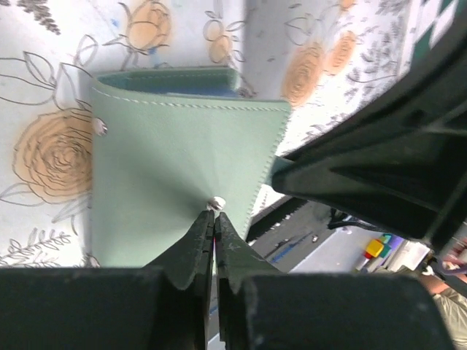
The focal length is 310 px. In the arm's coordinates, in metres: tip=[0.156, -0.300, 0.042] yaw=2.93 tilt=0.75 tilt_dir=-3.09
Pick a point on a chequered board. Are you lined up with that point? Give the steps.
Chequered board: pixel (433, 14)
Going straight down, the gripper lands at: (172, 183)
Offset right in the image ≈ 0.294 m
Offset up in the image ≈ 0.044 m
Image right, in the arm's axes = (cos(yaw), sin(yaw)) = (cos(2.93), sin(2.93)) = (-0.978, 0.210)
Image up, in the arm's axes = (-sin(yaw), cos(yaw)) = (-0.210, -0.978)
Move = offset right · image right + offset up · image up = 0.294 · (-0.978, 0.210) + 0.044 · (-0.210, -0.978) = (-0.297, 0.019) m
New position = tip + move = (0.156, -0.300) + (-0.297, 0.019) = (-0.141, -0.281) m
Length of the move = √((-0.297)² + 0.019²) = 0.298 m
Lined up (within 0.02 m)? 0.298 ≥ 0.02, so no
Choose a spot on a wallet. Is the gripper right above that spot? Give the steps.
Wallet: pixel (184, 149)
Going straight down, the gripper lands at: (172, 183)
Offset right in the image ≈ -0.008 m (measured in the arm's xy plane; from this camera angle, the point appears right of the landing spot)
Offset up in the image ≈ 0.038 m
Image right, in the arm's axes = (cos(yaw), sin(yaw)) = (cos(2.93), sin(2.93)) = (-0.978, 0.210)
Image up, in the arm's axes = (-sin(yaw), cos(yaw)) = (-0.210, -0.978)
Move = offset right · image right + offset up · image up = -0.008 · (-0.978, 0.210) + 0.038 · (-0.210, -0.978) = (0.000, -0.039) m
New position = tip + move = (0.156, -0.300) + (0.000, -0.039) = (0.156, -0.339) m
Length of the move = √(0.000² + (-0.039)²) = 0.039 m
Lined up (within 0.02 m)? 0.039 ≥ 0.02, so no
